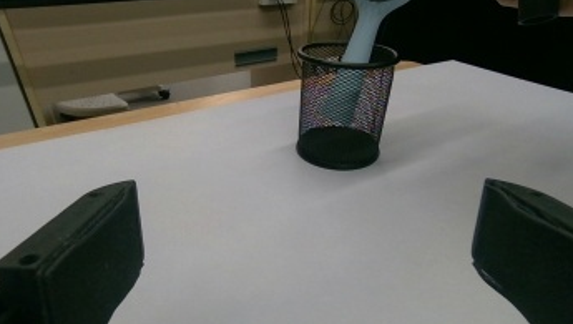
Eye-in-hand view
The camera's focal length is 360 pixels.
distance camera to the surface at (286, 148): 15 in
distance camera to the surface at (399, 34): 59 in
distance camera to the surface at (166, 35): 54 in
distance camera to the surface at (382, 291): 9 in
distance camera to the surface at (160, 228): 10 in
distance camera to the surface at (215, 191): 12 in
